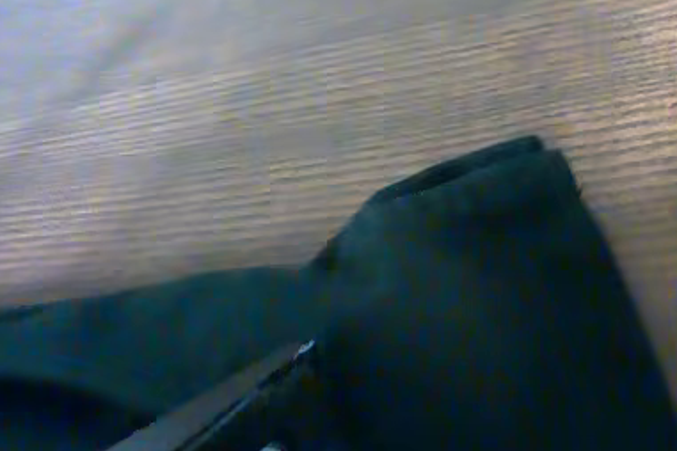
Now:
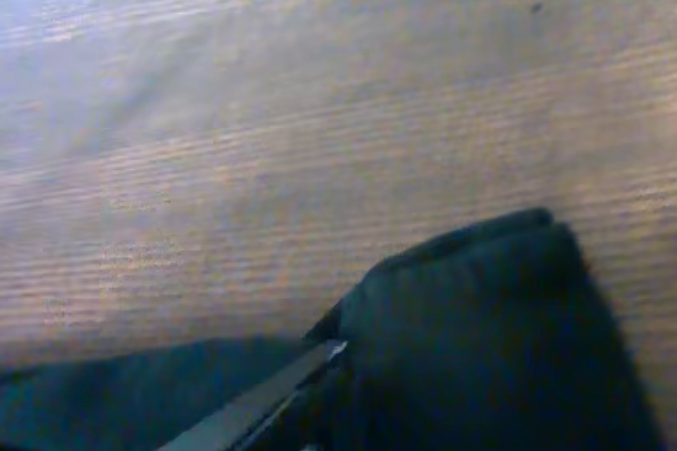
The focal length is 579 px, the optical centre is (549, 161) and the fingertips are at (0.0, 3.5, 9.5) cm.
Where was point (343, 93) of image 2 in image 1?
[333, 31]
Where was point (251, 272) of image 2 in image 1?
[249, 209]
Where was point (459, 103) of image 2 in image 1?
[449, 39]
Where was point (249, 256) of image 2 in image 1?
[246, 194]
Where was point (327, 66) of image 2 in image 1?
[315, 5]
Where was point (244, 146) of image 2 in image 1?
[235, 87]
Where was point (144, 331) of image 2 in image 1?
[147, 268]
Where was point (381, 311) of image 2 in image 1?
[376, 243]
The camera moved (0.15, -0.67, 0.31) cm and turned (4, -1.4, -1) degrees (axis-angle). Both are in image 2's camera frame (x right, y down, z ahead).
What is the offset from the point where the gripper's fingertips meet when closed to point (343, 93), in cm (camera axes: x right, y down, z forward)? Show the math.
In image 1: (333, 31)
Lens distortion: small
Corrected for the turn = (333, 31) rotated by (-4, 1.4, 1) degrees = (354, 70)
Disparity in y = 70 − 93 = -23 px
Pixels from centre = 70 − 161 = -91 px
Depth = (focal length × move down − pixels from centre × move ahead) / disparity = (579 × (-0.67) − (-91) × 0.31) / (-23) = (-387.93 − (-28.21)) / (-23) = -359.72 / (-23) = 15.6 cm
Right of the camera = (x − centre x) × depth / focal length = (343 − 549) × 15.6 / 579 = -5.6 cm
Down from the camera = (y − centre y) × depth / focal length = (93 − 161) × 15.6 / 579 = -1.8 cm
Offset = (right, down, depth) − fingertips = (-5.6, -1.8, 15.6) − (0.0, 3.5, 9.5) = (-5.6, -5.3, 6.1) cm
Between the fingers? no
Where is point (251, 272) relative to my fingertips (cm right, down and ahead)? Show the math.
In image 1: (249, 209)
Lens distortion: small
Corrected for the turn = (249, 209) rotated by (-4, 1.4, 1) degrees = (263, 244)
Disparity in y = 244 − 272 = -28 px
Pixels from centre = 244 − 161 = 83 px
Depth = (focal length × move down − pixels from centre × move ahead) / disparity = (579 × (-0.67) − 83 × 0.31) / (-28) = (-387.93 − 25.73) / (-28) = -413.66 / (-28) = 14.8 cm
Right of the camera = (x − centre x) × depth / focal length = (251 − 549) × 14.8 / 579 = -7.6 cm
Down from the camera = (y − centre y) × depth / focal length = (272 − 161) × 14.8 / 579 = 2.8 cm
Offset = (right, down, depth) − fingertips = (-7.6, 2.8, 14.8) − (0.0, 3.5, 9.5) = (-7.6, -0.7, 5.3) cm
Between the fingers? no
